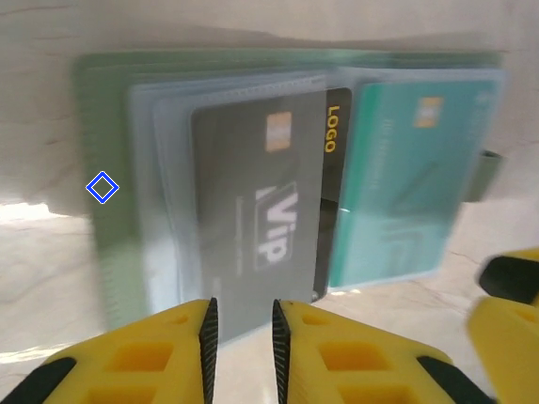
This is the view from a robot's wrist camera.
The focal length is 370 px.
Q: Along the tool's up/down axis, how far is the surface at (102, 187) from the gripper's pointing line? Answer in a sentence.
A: Go 2.3 centimeters up.
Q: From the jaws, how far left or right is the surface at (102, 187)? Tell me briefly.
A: From here, 4.2 centimeters left.
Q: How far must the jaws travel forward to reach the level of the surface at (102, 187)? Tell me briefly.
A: Looks like 2.8 centimeters.
